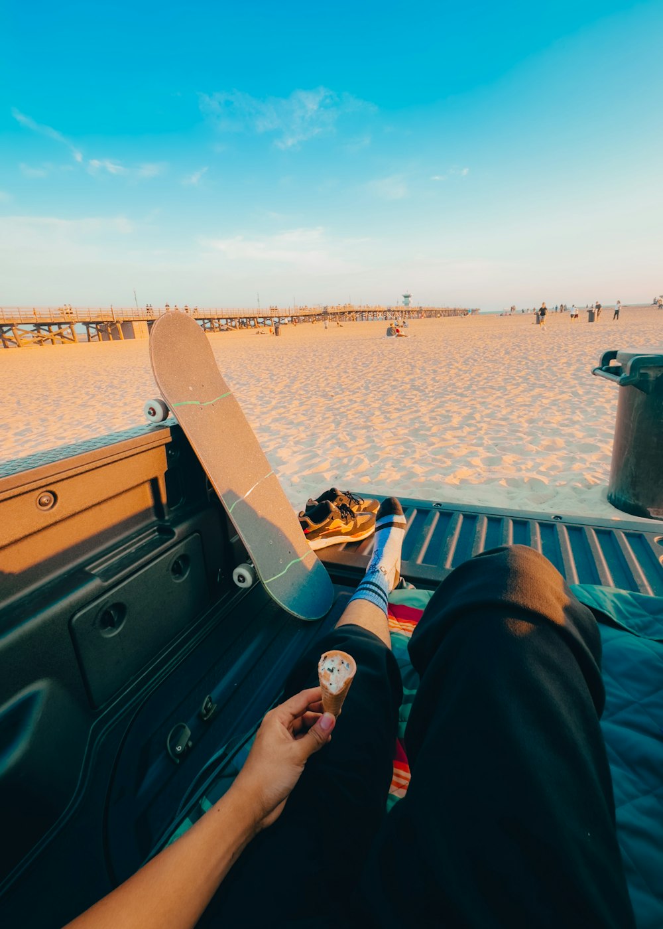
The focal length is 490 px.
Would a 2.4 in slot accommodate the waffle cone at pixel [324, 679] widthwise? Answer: yes
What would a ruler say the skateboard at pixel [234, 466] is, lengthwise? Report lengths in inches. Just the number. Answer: 30.7
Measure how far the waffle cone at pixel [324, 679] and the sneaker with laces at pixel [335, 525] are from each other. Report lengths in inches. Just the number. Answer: 31.6
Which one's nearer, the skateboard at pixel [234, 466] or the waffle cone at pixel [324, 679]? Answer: waffle cone
